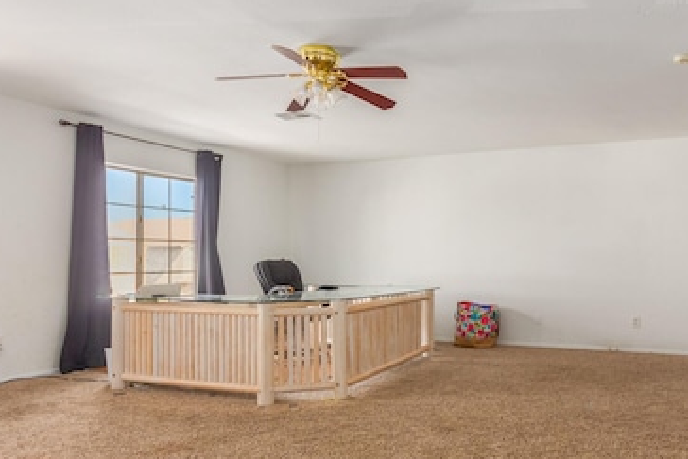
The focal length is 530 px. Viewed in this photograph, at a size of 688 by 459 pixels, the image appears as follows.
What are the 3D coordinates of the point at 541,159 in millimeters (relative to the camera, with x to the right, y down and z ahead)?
(2286, -805, 5834)

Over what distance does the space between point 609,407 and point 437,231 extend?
354cm

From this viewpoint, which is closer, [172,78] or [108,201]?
[172,78]

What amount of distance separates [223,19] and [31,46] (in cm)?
135

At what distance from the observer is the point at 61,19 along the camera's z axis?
3.19 meters

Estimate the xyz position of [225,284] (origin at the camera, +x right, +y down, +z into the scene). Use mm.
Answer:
(-1325, 664, 6619)

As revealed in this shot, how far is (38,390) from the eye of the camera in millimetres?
4424

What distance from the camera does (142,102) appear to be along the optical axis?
4774mm

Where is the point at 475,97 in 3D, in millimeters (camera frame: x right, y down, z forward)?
(1053, -1036, 4105)

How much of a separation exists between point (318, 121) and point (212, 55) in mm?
1672

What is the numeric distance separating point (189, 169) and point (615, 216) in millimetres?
4694

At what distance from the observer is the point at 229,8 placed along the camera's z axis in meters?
2.89

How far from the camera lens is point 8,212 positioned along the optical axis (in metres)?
4.80

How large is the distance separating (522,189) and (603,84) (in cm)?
241

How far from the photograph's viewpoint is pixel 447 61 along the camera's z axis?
11.2 ft

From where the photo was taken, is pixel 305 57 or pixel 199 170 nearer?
pixel 305 57

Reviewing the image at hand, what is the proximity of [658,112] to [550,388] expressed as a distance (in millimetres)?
2527

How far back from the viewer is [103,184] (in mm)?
5303

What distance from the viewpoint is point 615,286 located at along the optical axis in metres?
5.33

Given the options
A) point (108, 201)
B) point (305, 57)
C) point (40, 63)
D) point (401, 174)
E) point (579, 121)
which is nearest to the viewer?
point (305, 57)

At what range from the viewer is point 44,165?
503 cm

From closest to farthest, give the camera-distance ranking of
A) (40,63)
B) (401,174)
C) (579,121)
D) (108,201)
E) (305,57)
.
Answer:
(305,57) → (40,63) → (579,121) → (108,201) → (401,174)
